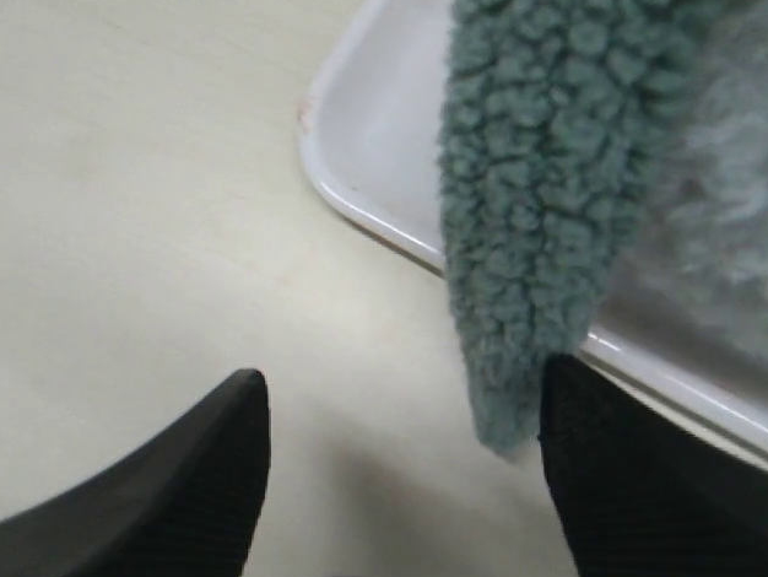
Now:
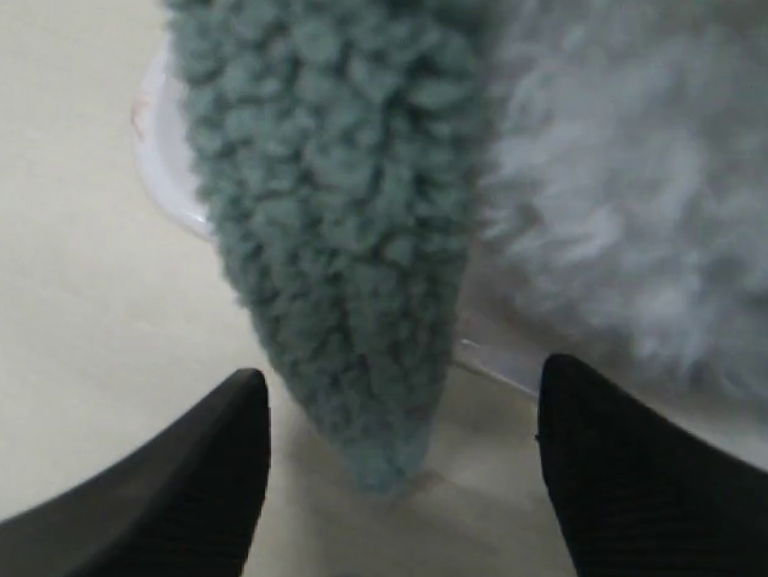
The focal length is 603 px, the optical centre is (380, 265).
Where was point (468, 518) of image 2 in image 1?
hidden
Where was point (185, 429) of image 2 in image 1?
on the gripper
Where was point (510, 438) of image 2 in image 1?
hidden
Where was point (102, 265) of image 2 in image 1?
[264, 239]
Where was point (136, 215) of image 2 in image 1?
[297, 199]
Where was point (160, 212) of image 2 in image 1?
[317, 198]
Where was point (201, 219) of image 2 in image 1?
[354, 206]
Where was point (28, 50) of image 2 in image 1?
[210, 52]
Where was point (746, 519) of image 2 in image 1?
on the gripper
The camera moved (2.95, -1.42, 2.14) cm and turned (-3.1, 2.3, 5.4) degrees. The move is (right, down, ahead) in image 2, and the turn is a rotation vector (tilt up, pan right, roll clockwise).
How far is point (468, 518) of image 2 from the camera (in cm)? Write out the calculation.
In image 1: hidden, so can't triangulate
Depth ≈ 13.8 cm
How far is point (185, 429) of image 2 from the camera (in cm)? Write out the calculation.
In image 1: it moves with the camera, so can't triangulate
Depth ≈ 9.1 cm
